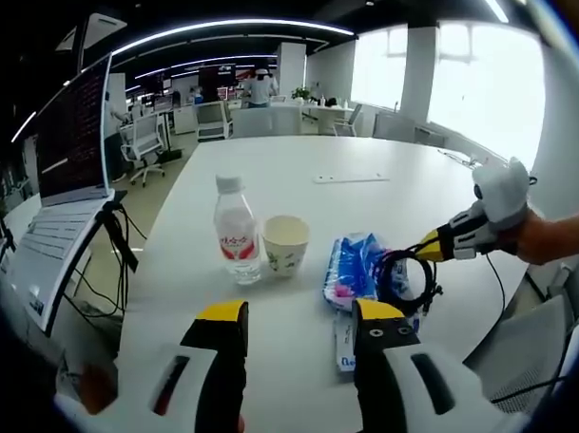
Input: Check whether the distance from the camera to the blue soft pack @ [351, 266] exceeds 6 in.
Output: Yep
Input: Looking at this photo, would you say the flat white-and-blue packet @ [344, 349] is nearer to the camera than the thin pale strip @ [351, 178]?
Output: Yep
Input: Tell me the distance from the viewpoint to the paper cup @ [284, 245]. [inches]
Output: Seen from the camera, the paper cup @ [284, 245] lies at a depth of 10.4 in.
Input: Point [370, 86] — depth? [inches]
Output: The range from the camera to point [370, 86] is 130.8 in.
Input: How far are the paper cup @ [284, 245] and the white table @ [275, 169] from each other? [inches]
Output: The segment joining the paper cup @ [284, 245] and the white table @ [275, 169] has a length of 17.9 in.
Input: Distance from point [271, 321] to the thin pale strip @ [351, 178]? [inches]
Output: The Euclidean distance from the thin pale strip @ [351, 178] to point [271, 321] measures 20.3 in.
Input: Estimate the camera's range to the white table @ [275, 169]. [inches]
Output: From the look of it, the white table @ [275, 169] is 26.4 in from the camera.
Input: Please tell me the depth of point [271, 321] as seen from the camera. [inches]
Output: The depth of point [271, 321] is 9.8 in.
